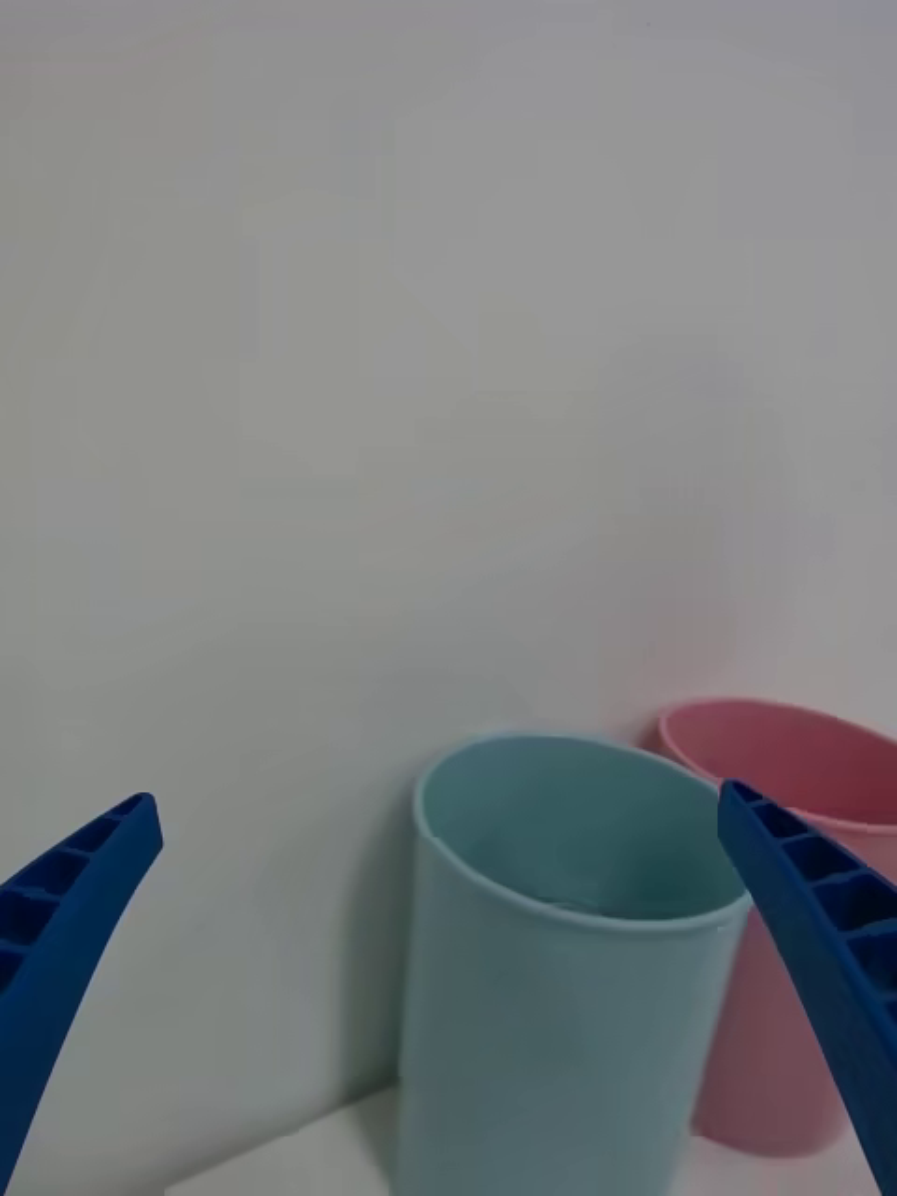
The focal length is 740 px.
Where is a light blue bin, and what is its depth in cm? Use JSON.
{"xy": [563, 1010], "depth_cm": 28.8}
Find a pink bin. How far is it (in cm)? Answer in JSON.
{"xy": [774, 748], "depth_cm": 51.3}
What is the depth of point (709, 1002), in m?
0.31
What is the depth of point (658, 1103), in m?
0.32
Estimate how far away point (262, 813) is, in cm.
35.7
